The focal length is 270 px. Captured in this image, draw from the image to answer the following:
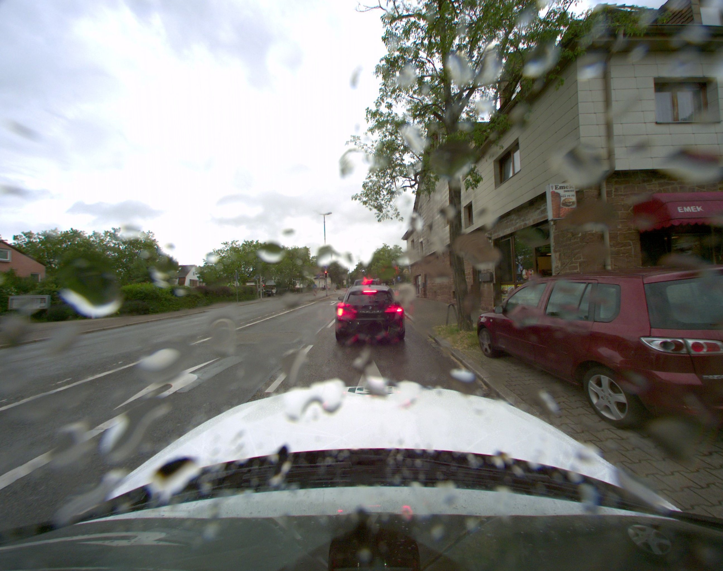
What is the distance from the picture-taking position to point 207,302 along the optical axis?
24.7 m

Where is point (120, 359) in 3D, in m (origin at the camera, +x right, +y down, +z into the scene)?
(-5.31, 1.61, 5.84)

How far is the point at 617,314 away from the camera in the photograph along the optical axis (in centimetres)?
260

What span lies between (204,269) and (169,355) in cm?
6130

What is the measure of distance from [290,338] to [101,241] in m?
61.3

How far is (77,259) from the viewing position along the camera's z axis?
3589 centimetres

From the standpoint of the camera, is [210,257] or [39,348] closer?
[39,348]

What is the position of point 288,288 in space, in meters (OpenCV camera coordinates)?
(-17.45, 1.02, 60.49)

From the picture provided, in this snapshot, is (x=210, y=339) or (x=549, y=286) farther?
(x=210, y=339)

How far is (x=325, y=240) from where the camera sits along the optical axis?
110 feet

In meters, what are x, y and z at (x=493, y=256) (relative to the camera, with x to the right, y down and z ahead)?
(5.21, -1.12, 11.14)

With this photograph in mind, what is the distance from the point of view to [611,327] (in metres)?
2.62

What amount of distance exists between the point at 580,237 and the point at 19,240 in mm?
81345

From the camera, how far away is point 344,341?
665 centimetres

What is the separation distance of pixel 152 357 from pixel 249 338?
232 cm

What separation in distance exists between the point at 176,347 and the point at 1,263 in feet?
153

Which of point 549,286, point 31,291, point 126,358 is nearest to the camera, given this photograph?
point 549,286

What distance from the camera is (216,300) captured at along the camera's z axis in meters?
26.4

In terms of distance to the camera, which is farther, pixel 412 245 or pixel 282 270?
pixel 282 270

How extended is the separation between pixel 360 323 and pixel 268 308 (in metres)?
14.8

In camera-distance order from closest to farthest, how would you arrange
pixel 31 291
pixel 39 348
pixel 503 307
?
pixel 503 307
pixel 39 348
pixel 31 291

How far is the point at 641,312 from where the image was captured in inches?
96.8

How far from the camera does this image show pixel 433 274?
20.3 m
